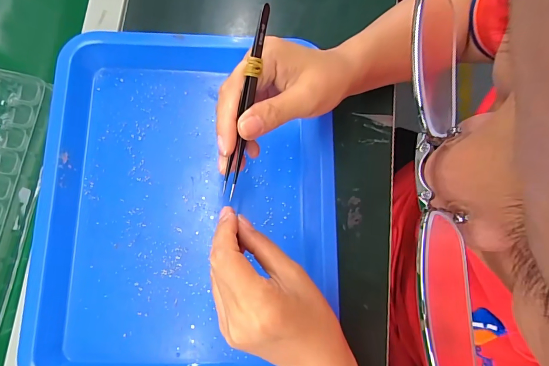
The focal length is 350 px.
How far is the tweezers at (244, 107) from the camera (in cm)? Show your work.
Opposite edges: (266, 2), (226, 198)
Actual size across the line of sight ≈ 13.5 cm
Size in the image = √((266 − 226)² + (198 − 2)²) = 200 px
Depth = focal length × actual size / size in the image = 350 × 13.5 / 200 = 23.6 cm
